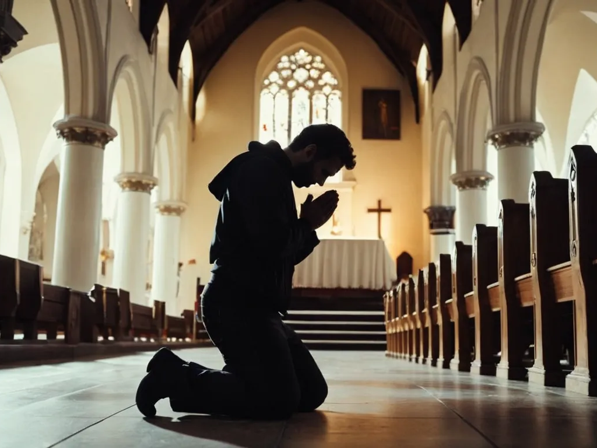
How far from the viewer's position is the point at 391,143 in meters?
21.8

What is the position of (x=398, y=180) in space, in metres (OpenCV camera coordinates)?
(3.00, -1.30, 21.52)

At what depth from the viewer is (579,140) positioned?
17929mm

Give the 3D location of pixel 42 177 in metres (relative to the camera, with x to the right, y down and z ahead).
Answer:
(-8.27, -1.52, 23.61)

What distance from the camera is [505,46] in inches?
466

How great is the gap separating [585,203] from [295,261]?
170 centimetres

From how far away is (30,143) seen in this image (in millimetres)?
18806

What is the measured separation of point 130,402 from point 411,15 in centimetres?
1639

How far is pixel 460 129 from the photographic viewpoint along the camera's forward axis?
15.8m

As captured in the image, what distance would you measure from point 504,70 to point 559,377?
8753 mm

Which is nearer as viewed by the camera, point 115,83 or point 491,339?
point 491,339

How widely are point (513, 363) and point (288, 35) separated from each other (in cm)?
1901

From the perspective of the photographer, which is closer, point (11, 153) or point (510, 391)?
point (510, 391)

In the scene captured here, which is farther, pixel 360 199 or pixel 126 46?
pixel 360 199

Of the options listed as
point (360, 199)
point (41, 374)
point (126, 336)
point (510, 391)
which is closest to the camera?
point (510, 391)

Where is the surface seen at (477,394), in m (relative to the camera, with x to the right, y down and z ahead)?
(0.91, 0.87, 3.62)

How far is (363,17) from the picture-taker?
71.7 ft

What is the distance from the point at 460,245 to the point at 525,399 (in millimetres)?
3243

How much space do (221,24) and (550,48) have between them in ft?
31.6

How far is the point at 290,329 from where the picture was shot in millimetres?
2886

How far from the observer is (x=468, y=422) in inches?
97.3

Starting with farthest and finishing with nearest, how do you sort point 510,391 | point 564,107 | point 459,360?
point 564,107, point 459,360, point 510,391

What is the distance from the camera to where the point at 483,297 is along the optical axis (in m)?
5.55
